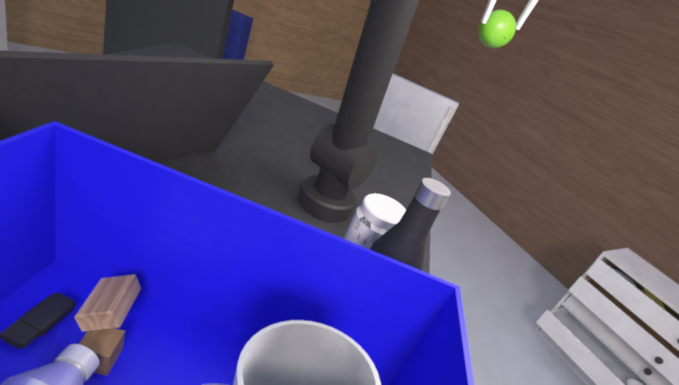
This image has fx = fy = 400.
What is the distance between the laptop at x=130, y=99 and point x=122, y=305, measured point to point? 255 millimetres
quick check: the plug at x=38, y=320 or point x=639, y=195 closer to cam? the plug at x=38, y=320
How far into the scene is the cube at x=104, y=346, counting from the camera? 350 millimetres
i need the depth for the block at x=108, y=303 357 millimetres
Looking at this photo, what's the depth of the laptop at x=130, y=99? 485 millimetres
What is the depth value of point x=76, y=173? 379 millimetres
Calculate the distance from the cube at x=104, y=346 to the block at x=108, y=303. 37 millimetres
